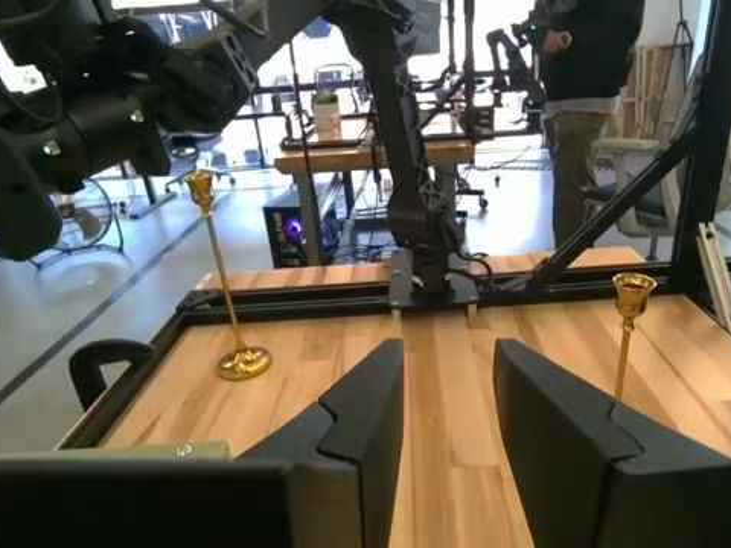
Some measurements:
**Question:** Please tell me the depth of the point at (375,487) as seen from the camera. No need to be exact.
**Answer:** 7 centimeters

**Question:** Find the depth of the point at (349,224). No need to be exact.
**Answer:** 303 centimeters

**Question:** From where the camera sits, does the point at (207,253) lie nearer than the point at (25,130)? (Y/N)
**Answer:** N

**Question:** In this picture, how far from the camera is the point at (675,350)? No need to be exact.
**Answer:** 58 centimeters

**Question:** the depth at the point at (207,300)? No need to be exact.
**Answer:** 81 centimeters

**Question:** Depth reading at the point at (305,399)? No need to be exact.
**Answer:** 58 centimeters

